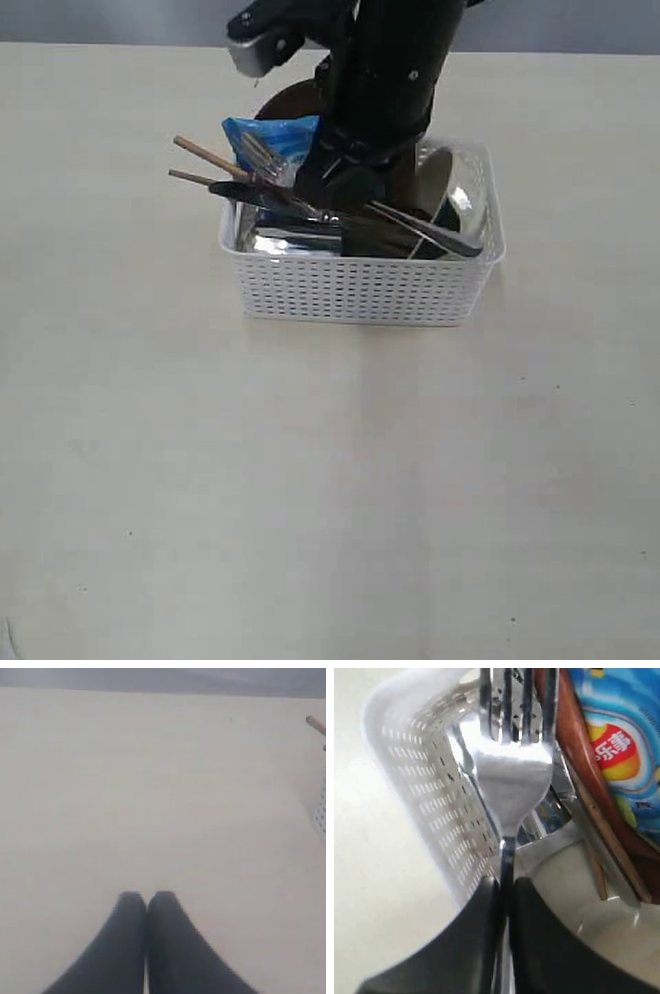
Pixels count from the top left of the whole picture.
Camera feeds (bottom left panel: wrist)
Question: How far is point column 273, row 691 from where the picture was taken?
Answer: 80.6 cm

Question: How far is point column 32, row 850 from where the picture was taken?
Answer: 39.5 cm

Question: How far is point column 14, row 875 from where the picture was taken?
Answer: 37.2 cm

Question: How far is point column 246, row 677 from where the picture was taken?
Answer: 78.1 cm

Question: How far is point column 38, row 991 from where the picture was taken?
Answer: 30.3 cm

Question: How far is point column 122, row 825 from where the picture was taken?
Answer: 43.3 cm

